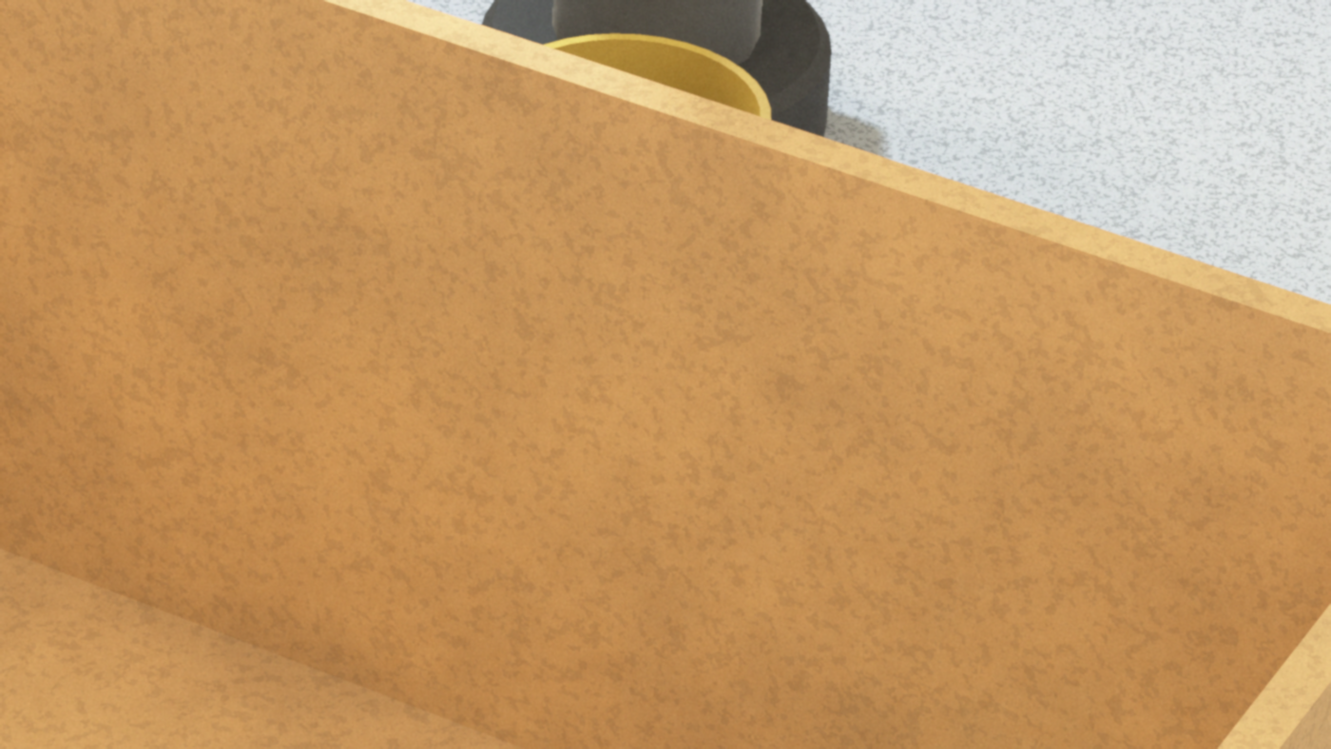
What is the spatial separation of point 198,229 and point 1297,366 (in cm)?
32.1

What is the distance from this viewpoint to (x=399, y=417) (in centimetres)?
155.6

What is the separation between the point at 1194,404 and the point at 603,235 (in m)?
0.165

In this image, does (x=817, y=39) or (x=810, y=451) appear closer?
(x=810, y=451)

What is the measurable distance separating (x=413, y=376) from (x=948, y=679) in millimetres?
165

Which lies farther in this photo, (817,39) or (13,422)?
(817,39)

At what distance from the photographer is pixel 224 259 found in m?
1.559

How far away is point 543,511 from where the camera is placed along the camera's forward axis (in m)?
1.547

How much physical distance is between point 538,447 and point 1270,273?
0.354 meters

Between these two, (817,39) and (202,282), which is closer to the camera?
(202,282)

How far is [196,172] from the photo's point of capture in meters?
1.548

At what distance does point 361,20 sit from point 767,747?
224mm

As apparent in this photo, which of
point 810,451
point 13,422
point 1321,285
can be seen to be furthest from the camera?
point 1321,285

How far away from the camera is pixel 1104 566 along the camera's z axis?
4.792 feet

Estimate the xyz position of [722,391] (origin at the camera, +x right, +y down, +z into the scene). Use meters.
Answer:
(0.014, 0.004, 1.495)

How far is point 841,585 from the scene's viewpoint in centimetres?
150.8

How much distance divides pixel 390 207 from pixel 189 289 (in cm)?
7.9

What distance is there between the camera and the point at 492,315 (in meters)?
1.521

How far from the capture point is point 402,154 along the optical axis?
1.509 m

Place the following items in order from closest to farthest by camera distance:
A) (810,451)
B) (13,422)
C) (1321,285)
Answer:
1. (810,451)
2. (13,422)
3. (1321,285)

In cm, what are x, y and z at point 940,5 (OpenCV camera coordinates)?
(9.1, -12.2, 193.2)

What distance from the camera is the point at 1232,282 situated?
4.613ft

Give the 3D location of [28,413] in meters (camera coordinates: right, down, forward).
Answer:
(-0.177, 0.011, 1.626)
